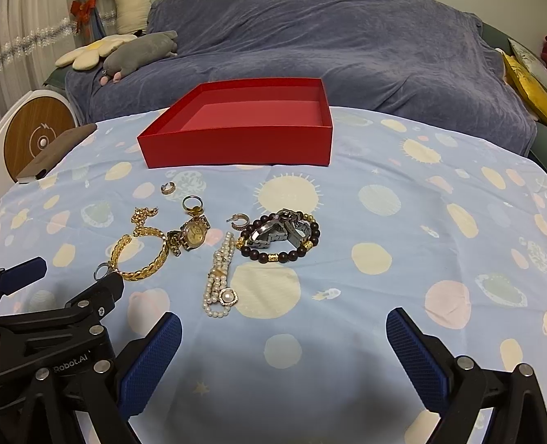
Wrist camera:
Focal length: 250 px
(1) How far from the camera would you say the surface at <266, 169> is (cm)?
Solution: Approx. 28.7 centimetres
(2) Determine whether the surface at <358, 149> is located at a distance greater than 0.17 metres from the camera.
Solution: Yes
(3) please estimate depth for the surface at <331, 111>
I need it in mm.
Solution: Approx. 411 millimetres
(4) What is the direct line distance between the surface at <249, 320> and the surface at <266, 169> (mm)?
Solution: Approx. 179 millimetres
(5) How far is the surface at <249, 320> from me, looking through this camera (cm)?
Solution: Approx. 16.3 centimetres
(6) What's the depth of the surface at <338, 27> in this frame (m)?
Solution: Approx. 0.900 metres
